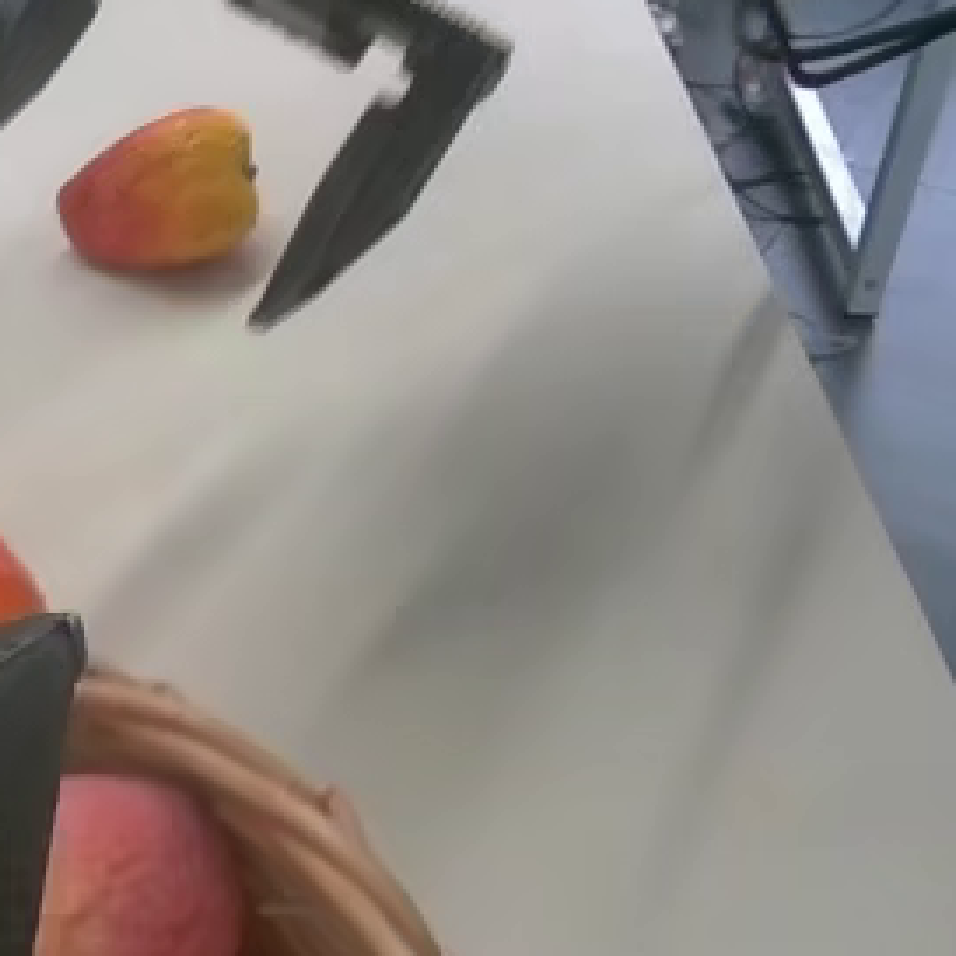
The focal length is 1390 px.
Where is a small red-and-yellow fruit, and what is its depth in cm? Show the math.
Pixel: (159, 187)
Endpoints: (57, 208), (254, 180)
Size in pixels = √((254 − 57)² + (208 − 180)²) = 199 px
Physical size ≈ 6.9 cm
Depth = focal length × physical size / size in pixels = 1390 × 6.9 / 199 = 48.2 cm
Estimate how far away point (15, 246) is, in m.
0.483
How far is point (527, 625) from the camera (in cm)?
35.5
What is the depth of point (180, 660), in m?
0.344
